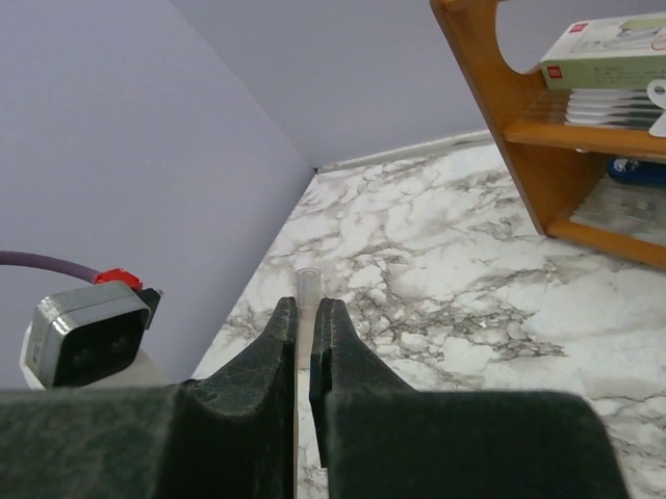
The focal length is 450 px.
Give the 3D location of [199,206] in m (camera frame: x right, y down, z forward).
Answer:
(-0.238, -0.077, 0.803)

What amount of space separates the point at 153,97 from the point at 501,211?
579mm

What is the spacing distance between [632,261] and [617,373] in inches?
4.72

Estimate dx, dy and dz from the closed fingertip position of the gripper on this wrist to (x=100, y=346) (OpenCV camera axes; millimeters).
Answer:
(-98, 24, 52)

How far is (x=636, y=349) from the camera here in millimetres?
383

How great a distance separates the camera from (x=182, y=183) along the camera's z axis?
78.3 cm

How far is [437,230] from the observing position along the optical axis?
620 mm

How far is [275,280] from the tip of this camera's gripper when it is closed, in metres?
0.631

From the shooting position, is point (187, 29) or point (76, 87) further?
point (187, 29)

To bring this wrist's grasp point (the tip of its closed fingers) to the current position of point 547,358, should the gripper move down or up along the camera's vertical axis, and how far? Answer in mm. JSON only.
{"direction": "down", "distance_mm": 83}

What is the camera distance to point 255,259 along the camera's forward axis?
885 millimetres

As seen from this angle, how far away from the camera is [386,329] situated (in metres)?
0.561

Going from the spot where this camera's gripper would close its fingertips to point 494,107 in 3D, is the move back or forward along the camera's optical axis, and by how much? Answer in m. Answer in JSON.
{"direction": "forward", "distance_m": 0.251}

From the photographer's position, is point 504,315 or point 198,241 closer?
point 504,315

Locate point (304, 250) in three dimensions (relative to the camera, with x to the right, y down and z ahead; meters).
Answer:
(-0.050, 0.001, 0.781)

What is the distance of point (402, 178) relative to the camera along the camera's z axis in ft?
2.465

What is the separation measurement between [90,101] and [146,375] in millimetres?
601

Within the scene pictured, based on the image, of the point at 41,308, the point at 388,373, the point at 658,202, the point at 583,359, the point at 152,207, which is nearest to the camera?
the point at 388,373

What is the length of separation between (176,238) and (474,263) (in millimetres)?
494

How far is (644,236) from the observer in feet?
1.449

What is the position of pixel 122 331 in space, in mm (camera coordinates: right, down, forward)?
(-97, 38, 207)

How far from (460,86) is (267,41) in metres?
0.329

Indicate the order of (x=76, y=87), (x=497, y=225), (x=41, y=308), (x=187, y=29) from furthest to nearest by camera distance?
(x=187, y=29) → (x=76, y=87) → (x=497, y=225) → (x=41, y=308)

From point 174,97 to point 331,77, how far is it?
0.272 meters

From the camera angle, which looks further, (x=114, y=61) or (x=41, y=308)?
(x=114, y=61)

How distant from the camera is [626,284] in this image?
424mm

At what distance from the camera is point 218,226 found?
0.830m
